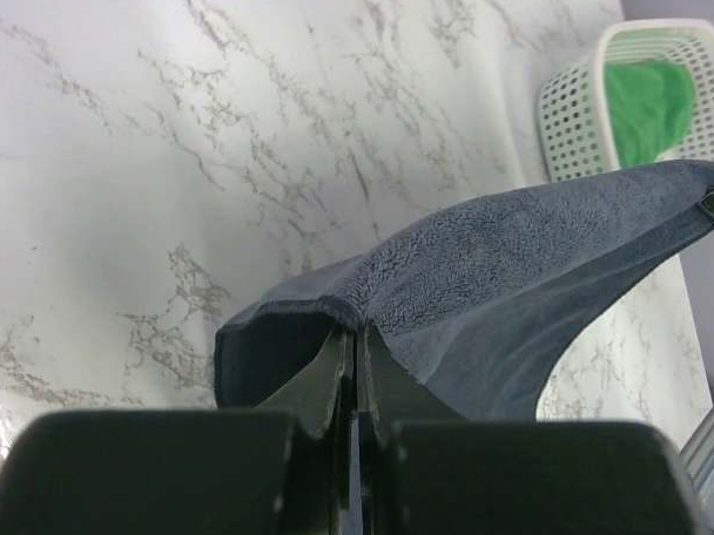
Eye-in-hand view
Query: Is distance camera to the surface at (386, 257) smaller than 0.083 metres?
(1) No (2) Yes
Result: 1
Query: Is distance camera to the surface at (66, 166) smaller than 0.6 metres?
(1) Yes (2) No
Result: 1
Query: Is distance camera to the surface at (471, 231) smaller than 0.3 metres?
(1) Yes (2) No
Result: 1
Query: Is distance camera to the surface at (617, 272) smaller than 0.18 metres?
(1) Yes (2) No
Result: 2
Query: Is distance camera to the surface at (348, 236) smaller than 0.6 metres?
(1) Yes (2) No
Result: 1
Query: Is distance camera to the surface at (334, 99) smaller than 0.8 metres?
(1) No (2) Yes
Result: 2
